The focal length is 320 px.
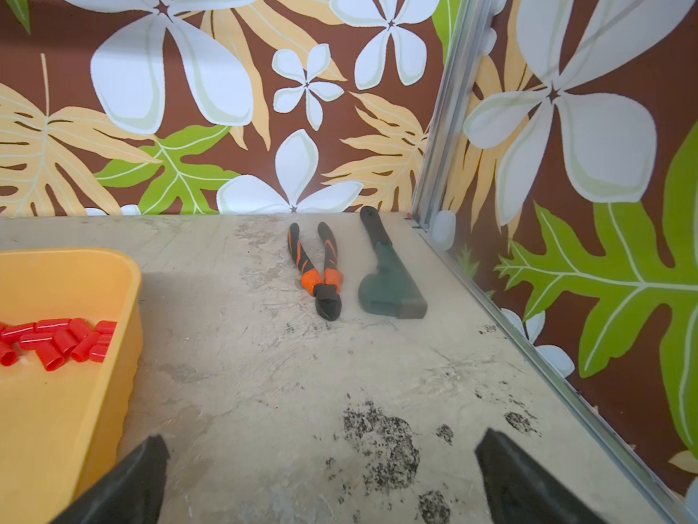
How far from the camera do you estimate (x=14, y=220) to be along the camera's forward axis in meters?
0.359

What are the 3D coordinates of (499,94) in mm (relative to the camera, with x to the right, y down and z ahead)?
(189, -197, 431)

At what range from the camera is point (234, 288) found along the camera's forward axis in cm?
31.5

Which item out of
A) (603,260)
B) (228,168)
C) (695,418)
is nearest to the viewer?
(695,418)

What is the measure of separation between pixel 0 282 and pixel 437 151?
52.0cm

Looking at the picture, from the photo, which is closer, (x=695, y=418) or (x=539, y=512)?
(x=539, y=512)

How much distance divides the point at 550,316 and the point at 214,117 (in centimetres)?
46.5

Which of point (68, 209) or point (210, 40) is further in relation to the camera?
point (68, 209)

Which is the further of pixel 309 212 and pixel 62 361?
pixel 309 212

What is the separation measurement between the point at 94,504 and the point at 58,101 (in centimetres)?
47.7

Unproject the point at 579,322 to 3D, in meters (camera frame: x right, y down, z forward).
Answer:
(0.226, 0.056, 0.337)

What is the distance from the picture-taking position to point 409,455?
0.209 metres

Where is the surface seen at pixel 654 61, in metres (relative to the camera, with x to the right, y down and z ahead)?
(0.234, -0.144, 0.273)

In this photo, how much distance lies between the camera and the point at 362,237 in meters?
0.440

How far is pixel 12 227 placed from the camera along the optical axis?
346 mm

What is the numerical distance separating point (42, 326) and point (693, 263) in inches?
18.93

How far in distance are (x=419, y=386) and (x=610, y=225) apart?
0.723 ft

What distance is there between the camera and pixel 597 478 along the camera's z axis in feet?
0.718

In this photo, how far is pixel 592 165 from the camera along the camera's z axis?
1.052 ft

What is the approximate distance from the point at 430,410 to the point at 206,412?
6.24 inches

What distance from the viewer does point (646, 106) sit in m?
0.278

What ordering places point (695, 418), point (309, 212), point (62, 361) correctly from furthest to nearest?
point (309, 212) → point (695, 418) → point (62, 361)

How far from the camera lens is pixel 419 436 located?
221 millimetres
